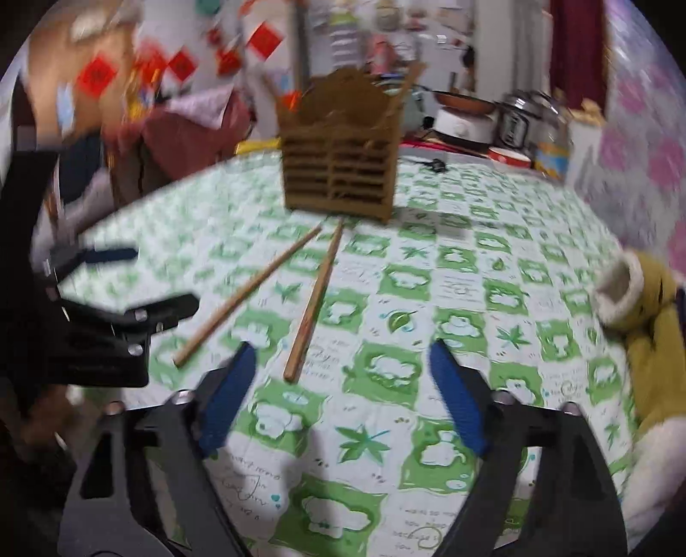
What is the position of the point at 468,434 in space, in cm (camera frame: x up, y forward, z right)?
(-5.2, 6.7, 4.1)

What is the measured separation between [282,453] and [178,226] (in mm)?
344

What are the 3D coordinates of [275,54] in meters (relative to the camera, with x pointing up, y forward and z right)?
(2.067, 1.782, -0.647)

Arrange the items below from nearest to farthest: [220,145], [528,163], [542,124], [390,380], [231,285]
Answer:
[390,380] → [231,285] → [528,163] → [542,124] → [220,145]

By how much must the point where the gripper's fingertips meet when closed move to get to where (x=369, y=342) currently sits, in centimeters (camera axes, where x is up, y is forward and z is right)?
(-1.0, 4.6, 1.6)

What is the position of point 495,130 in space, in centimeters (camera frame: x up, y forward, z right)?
(52.1, 73.5, 54.8)

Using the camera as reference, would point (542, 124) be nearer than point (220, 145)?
Yes

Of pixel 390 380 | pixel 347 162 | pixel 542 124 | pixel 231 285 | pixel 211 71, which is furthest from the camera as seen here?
pixel 211 71

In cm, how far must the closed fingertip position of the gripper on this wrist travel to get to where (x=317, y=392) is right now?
4.1

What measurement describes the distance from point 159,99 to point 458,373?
191.9 centimetres

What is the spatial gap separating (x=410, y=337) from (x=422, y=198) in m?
0.272

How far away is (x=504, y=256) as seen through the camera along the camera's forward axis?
0.254 meters

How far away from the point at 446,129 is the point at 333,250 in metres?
0.787

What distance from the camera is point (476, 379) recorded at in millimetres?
80

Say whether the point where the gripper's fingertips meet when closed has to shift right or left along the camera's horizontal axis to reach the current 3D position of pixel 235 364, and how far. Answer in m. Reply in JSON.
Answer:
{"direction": "left", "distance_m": 0.041}

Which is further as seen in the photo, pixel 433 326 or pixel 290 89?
pixel 290 89

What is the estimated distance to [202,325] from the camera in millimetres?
185

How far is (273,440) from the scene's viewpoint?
118 millimetres

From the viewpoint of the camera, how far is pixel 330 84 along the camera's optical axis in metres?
0.284

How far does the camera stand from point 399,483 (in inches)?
3.86

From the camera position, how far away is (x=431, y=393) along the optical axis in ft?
0.460

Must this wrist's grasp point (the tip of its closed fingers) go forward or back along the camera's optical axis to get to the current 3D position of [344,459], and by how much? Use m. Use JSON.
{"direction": "back", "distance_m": 0.019}

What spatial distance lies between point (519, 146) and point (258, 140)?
8.715 ft

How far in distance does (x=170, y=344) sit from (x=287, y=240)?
16.6cm

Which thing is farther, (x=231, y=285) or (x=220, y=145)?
(x=220, y=145)

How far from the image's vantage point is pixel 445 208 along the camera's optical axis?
35.2cm

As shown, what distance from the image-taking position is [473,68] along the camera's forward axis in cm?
150.9
